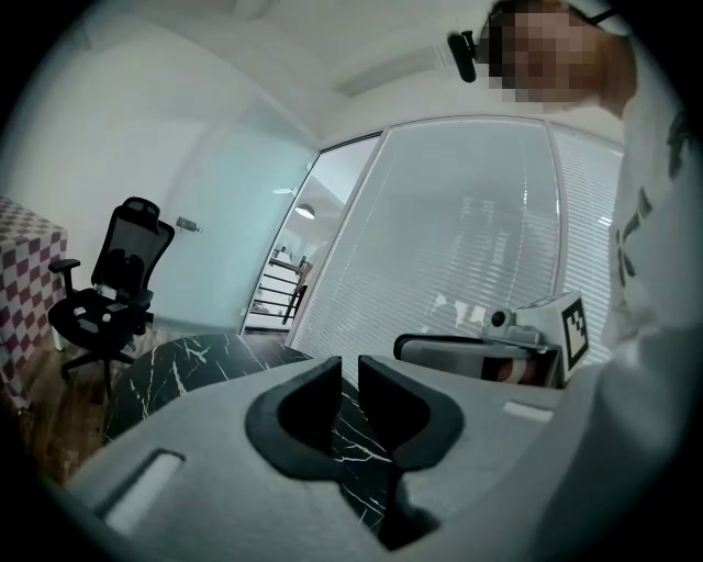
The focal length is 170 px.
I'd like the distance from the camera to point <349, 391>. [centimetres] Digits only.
61.0
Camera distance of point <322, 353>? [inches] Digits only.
34.0
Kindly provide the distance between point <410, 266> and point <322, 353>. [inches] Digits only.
25.6
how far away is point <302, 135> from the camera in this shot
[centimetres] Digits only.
141.2
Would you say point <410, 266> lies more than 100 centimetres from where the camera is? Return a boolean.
False
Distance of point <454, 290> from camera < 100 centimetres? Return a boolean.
True
